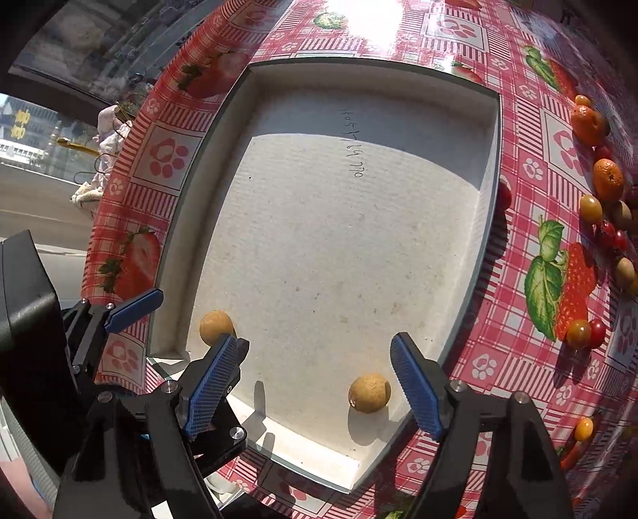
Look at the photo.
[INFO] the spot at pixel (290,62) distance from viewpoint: 14 centimetres
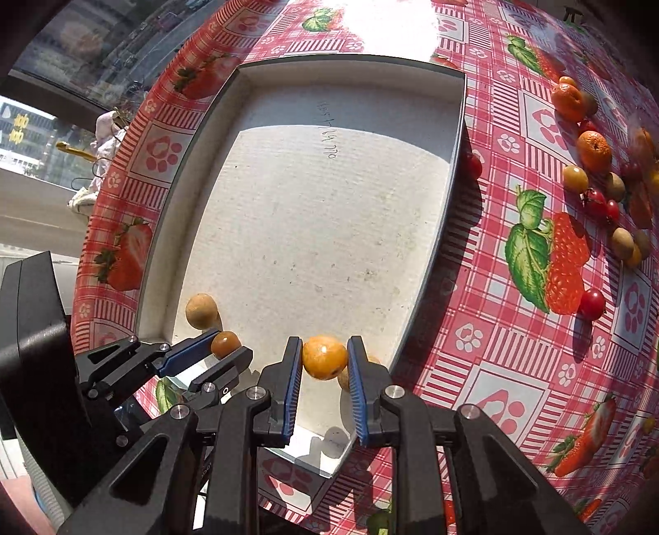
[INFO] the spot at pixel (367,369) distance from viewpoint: 9 centimetres
